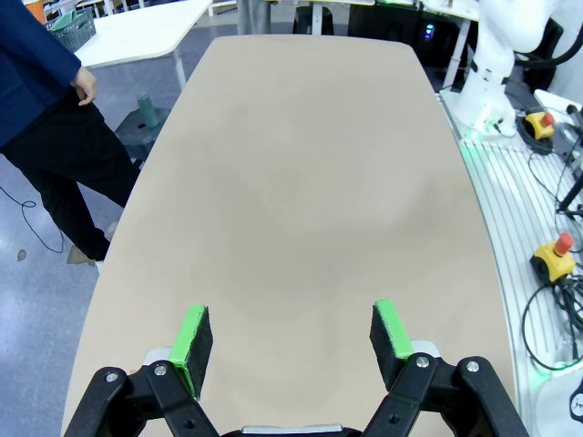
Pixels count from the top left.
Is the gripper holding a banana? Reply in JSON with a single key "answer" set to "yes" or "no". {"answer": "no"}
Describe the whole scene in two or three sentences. A gripper with black fingers and green pads reaches over a bare, light brown tabletop in what looks like a lab or workshop. A person in dark clothes stands to the left, and a white robot arm is mounted on a ridged metal surface to the right, near two yellow boxes with red buttons. White tables and other equipment are in the background.
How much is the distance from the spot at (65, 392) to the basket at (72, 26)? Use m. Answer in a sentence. The distance separating the spot at (65, 392) and the basket at (72, 26) is roughly 1.545 m.
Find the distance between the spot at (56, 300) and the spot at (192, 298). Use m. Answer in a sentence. As the crow flies, the spot at (56, 300) to the spot at (192, 298) is 1.399 m.
